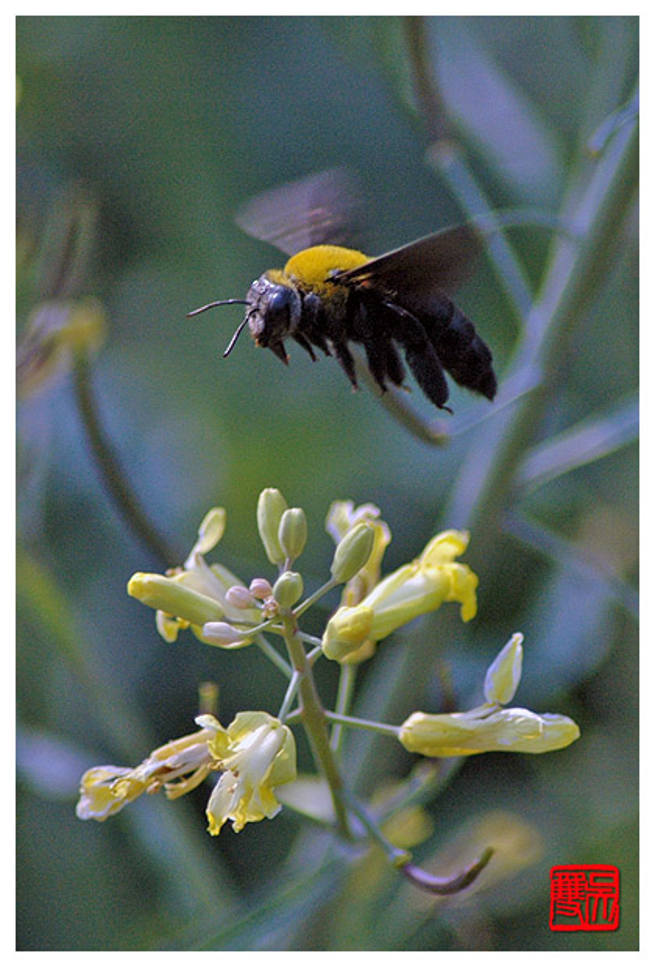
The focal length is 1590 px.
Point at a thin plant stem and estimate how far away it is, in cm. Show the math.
Location: (315, 719)
Endpoints: (284, 609), (346, 838)
Apparent span = sqrt((346 - 284)^2 + (838 - 609)^2) = 237 px
Actual span ≈ 1.9 cm
Distance = focal length * actual span / apparent span = 1590 * 1.9 / 237 = 12.7 cm
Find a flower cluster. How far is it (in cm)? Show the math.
Location: (340, 643)
Endpoints: (83, 779), (518, 638)
Apparent span = sqrt((518 - 83)^2 + (779 - 638)^2) = 457 px
Actual span ≈ 3.7 cm
Distance = focal length * actual span / apparent span = 1590 * 3.7 / 457 = 12.9 cm
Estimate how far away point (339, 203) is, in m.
0.142
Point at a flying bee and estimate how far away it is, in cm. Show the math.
Location: (361, 293)
Endpoints: (239, 222), (495, 375)
Apparent span = sqrt((495 - 239)^2 + (375 - 222)^2) = 298 px
Actual span ≈ 2.5 cm
Distance = focal length * actual span / apparent span = 1590 * 2.5 / 298 = 13.3 cm
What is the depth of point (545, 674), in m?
0.184
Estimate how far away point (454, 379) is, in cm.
13.8
